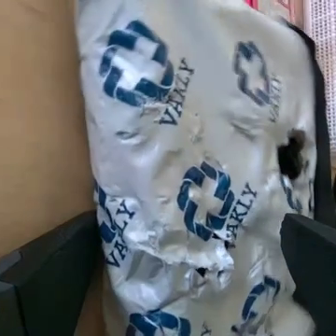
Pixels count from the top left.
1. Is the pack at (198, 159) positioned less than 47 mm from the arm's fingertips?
yes
